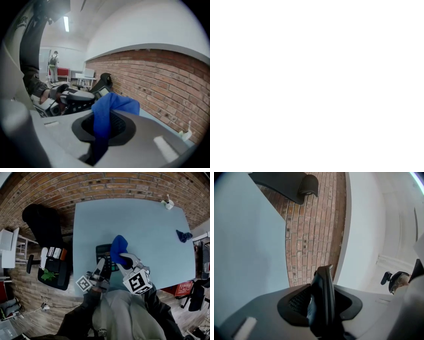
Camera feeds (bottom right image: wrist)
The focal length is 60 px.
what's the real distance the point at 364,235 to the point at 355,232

22 centimeters

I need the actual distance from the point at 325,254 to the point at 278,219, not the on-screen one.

59 centimeters

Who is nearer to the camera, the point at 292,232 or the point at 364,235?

the point at 292,232

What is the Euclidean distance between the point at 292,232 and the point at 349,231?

62 centimeters

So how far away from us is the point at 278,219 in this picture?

29 centimeters

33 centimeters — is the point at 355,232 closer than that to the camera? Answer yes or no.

no

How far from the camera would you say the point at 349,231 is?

58 centimeters

